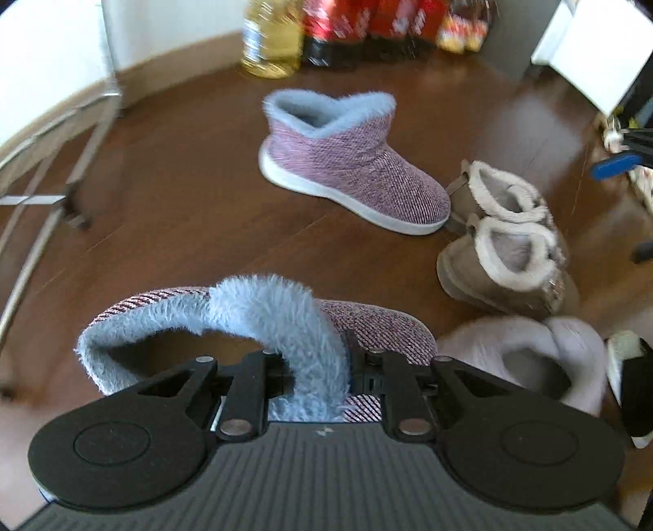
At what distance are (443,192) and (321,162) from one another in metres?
0.15

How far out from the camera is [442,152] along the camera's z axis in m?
0.41

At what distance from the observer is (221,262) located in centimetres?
27.6

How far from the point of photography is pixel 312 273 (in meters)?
0.28

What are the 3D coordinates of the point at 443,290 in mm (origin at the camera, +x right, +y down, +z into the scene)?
(121, 23, 298)

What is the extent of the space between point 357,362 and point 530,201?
0.30 metres

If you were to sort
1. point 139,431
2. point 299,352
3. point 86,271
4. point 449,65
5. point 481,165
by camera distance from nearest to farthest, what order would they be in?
point 139,431 < point 299,352 < point 86,271 < point 481,165 < point 449,65

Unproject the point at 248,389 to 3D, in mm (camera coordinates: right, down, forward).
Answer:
(-21, 33, 76)

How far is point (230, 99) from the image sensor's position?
0.39m

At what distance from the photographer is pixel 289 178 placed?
1.032ft

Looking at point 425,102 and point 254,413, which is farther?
point 425,102

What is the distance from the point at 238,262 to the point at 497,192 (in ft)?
0.96

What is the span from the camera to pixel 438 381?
83 mm

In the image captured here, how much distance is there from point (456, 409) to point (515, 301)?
10.17 inches

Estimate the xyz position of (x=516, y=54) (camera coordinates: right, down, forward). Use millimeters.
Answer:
(622, -693, 665)

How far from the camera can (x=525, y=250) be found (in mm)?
266

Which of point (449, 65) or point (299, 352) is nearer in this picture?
point (299, 352)

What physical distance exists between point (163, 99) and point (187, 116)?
3.21 inches

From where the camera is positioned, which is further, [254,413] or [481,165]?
[481,165]

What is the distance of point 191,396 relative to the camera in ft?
0.23

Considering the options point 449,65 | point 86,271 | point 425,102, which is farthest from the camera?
point 449,65

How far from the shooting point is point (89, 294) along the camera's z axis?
0.24 meters

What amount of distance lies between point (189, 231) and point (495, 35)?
1041 millimetres
